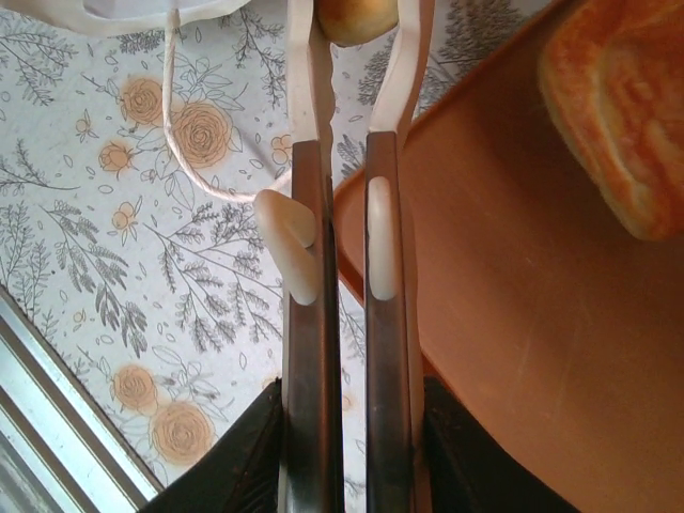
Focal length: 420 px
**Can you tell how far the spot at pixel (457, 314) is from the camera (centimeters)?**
22.7

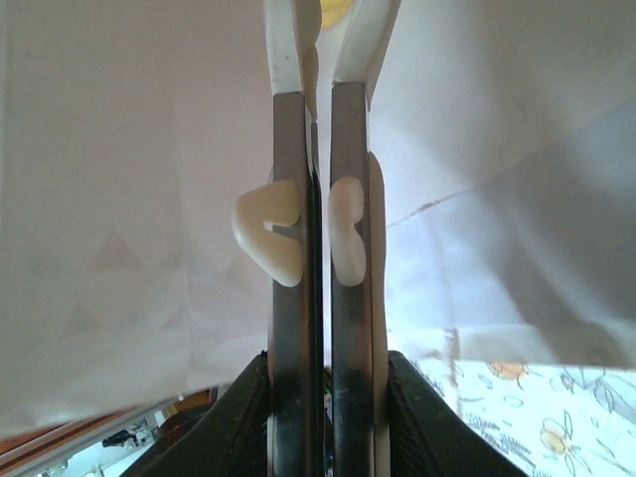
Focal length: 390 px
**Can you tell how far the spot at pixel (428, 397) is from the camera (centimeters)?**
6.8

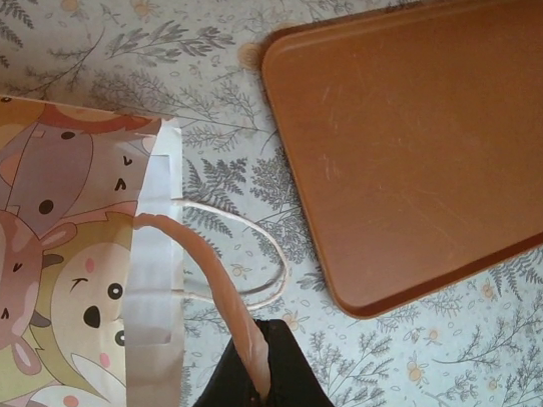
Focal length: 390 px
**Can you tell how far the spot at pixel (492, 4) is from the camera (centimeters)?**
42.9

